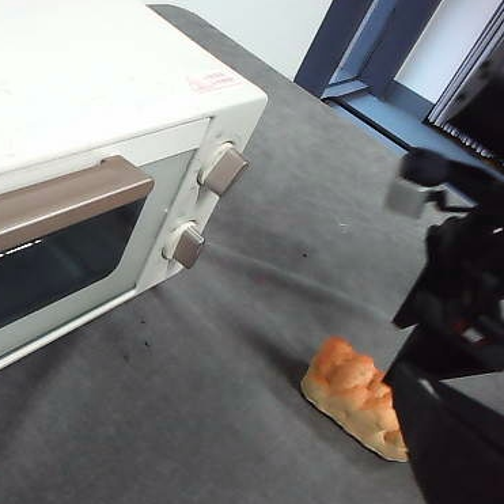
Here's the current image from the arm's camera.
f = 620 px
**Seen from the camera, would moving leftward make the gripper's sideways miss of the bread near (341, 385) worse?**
Yes.

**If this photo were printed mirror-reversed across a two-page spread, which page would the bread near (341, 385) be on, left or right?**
Left.

